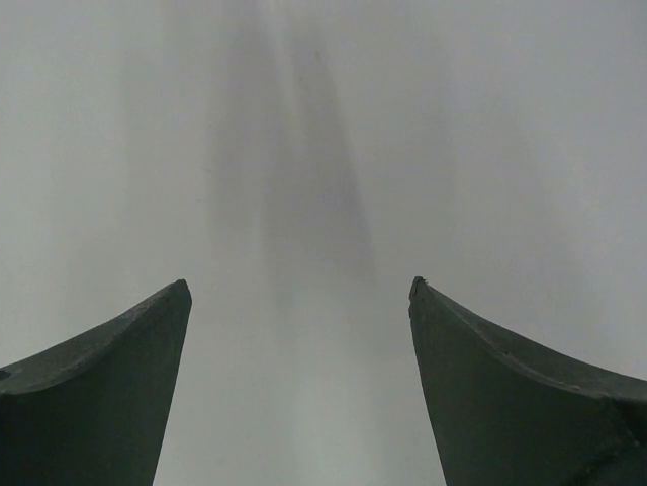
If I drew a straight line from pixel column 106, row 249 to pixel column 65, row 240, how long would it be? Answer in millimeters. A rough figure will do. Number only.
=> 28
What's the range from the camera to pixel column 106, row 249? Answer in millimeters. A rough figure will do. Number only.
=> 248
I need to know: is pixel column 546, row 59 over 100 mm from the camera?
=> Yes
